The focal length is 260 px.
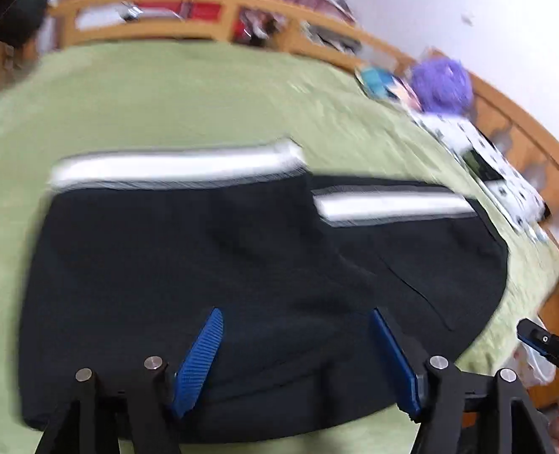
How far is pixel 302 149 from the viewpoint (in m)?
0.41

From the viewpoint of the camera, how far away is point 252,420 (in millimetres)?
130

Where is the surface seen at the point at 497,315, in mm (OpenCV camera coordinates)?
(342, 134, 282)

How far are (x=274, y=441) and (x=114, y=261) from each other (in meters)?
0.18

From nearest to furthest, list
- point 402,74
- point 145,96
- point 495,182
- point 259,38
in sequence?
point 145,96 < point 495,182 < point 402,74 < point 259,38

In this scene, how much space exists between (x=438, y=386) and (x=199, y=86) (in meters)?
0.62

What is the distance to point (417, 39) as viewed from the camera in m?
1.19

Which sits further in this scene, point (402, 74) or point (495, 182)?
point (402, 74)

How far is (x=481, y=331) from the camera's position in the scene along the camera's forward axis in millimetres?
225

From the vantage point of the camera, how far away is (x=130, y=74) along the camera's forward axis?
48.5cm

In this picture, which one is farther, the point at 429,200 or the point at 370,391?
the point at 429,200

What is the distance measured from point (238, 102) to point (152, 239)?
39.1 centimetres

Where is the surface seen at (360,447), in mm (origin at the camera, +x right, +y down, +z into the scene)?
(60, 170, 140)

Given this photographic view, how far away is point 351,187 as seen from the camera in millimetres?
324

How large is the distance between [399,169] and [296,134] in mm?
228

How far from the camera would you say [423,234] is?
0.31 m

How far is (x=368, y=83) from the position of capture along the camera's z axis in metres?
0.93
